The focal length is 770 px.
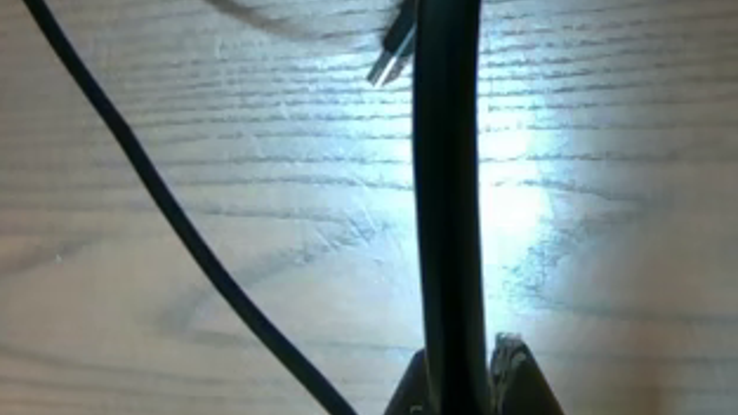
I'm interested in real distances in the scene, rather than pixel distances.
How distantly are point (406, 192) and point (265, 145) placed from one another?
49mm

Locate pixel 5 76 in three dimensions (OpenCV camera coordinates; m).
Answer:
(-0.116, -0.043, 0.257)

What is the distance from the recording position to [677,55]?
20.6cm

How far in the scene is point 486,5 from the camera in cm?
20.9

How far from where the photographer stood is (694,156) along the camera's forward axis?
0.23 metres

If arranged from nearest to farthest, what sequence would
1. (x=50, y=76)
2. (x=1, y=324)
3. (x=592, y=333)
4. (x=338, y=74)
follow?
(x=338, y=74) → (x=50, y=76) → (x=592, y=333) → (x=1, y=324)

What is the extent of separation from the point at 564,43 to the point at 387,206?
8.3cm

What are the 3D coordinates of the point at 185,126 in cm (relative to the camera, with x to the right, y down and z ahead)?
(-5.9, -2.7, 25.5)

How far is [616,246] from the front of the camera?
252 millimetres

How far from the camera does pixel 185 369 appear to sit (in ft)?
1.09

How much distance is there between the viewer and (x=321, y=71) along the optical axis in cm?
23.3

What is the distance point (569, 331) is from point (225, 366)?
141 mm

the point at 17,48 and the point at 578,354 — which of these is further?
the point at 578,354

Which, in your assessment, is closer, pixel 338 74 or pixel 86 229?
pixel 338 74

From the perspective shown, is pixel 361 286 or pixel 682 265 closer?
pixel 682 265

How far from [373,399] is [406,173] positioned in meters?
0.12

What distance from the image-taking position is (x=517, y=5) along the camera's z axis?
20.7 cm

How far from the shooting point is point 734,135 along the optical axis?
8.60 inches

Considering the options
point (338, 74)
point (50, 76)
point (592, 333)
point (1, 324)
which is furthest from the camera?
point (1, 324)

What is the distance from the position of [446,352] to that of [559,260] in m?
0.19

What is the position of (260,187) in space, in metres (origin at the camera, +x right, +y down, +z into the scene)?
(-0.036, -0.007, 0.265)

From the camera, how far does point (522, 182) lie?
0.24m

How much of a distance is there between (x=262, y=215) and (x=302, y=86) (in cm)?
5.6
